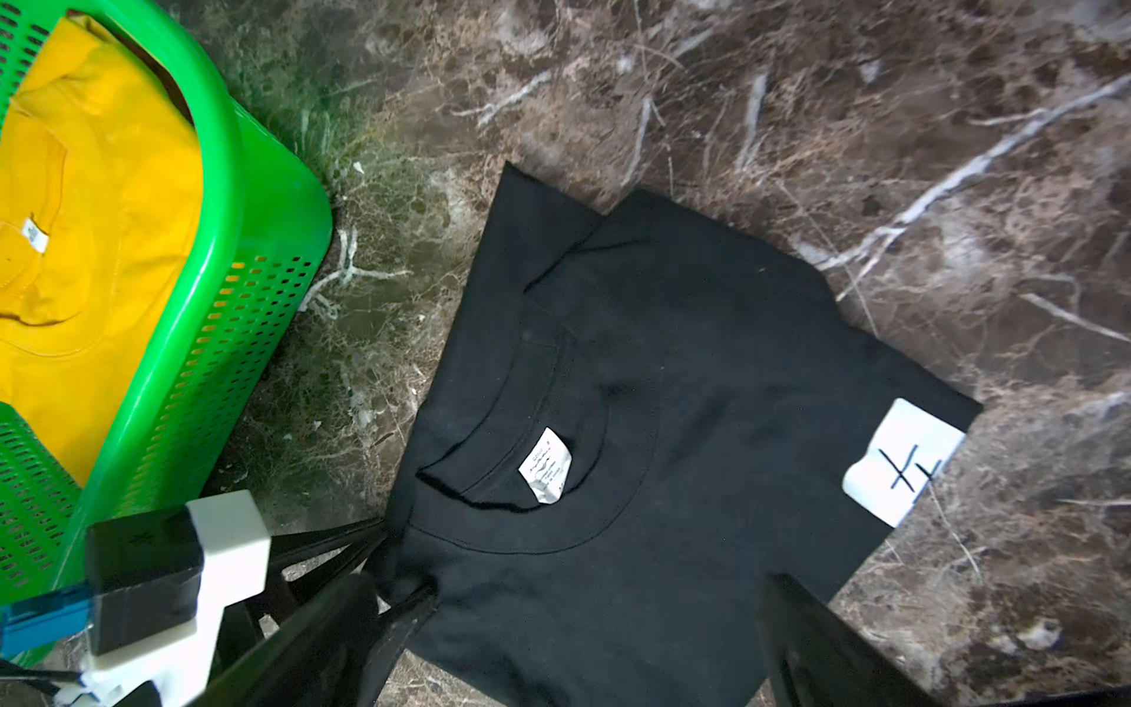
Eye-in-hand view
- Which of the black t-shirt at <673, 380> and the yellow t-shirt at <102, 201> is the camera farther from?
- The yellow t-shirt is further away.
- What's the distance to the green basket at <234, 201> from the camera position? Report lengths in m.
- Depth: 0.159 meters.
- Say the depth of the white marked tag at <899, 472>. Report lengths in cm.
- 17.8 centimeters from the camera.
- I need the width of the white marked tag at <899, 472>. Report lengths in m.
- Close to 0.030 meters.
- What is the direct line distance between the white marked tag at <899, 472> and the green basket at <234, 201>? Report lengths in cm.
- Around 30.4 centimeters, point to point.
